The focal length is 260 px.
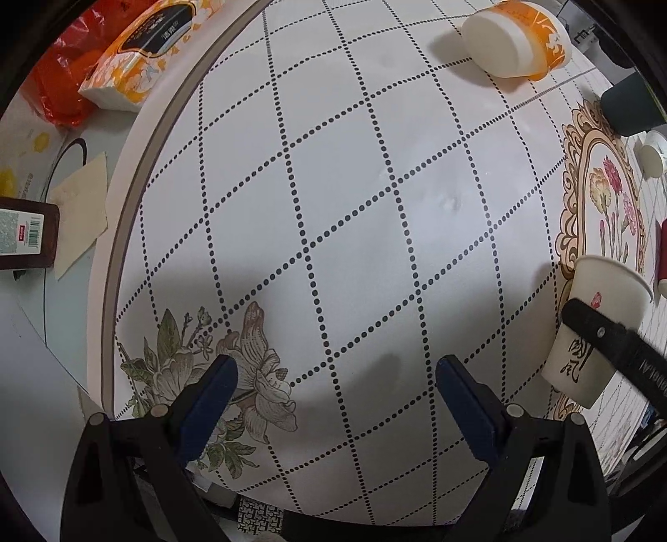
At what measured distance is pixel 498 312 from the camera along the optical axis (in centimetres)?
13.9

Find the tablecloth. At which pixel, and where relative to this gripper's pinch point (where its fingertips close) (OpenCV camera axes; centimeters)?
[333, 187], offset (-0.1, -8.8, 0.5)

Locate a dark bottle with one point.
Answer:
(25, 237)

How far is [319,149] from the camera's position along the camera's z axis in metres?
0.135

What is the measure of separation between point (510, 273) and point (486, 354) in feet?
0.179

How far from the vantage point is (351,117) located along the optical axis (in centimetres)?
13.3

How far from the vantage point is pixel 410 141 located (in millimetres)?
133

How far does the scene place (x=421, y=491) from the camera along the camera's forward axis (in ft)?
0.484

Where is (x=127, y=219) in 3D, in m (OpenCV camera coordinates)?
(-0.154, -0.047, 0.139)

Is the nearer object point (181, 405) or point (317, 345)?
point (181, 405)

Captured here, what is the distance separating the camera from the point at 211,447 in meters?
0.148

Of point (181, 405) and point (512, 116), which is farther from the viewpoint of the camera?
point (512, 116)

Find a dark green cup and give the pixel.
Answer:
(633, 109)

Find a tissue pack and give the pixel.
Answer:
[133, 54]

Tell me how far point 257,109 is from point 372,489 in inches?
11.15

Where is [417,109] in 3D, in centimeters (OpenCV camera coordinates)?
(5.3, -11.1, 13.1)

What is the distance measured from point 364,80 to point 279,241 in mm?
123

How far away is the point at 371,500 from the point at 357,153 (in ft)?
0.819

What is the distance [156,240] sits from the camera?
140mm

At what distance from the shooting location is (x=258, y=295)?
0.140 m
